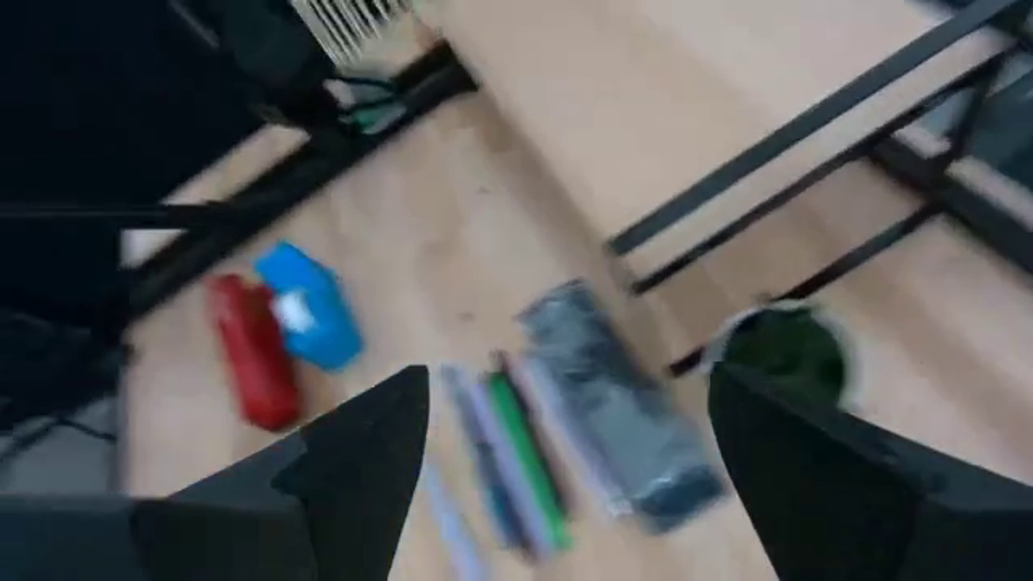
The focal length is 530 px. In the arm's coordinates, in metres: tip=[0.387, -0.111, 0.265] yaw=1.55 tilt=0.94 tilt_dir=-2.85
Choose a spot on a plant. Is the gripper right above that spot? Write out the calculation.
Plant: pixel (786, 349)
Where the gripper would land: (701, 521)
Gap right in the image ≈ 0.063 m
Gap up in the image ≈ 0.071 m
Image right, in the arm's axes = (cos(yaw), sin(yaw)) = (cos(1.55), sin(1.55)) = (0.021, 1.000)
Image up, in the arm's axes = (-sin(yaw), cos(yaw)) = (-1.000, 0.021)
Move = gap right · image right + gap up · image up = 0.063 · (0.021, 1.000) + 0.071 · (-1.000, 0.021) = (-0.070, 0.064) m
Target = tip + move = (0.387, -0.111) + (-0.070, 0.064) = (0.317, -0.047) m
Length of the move = √((-0.070)² + 0.064²) = 0.095 m
Lined up (within 0.02 m)? 0.095 ≥ 0.02, so no
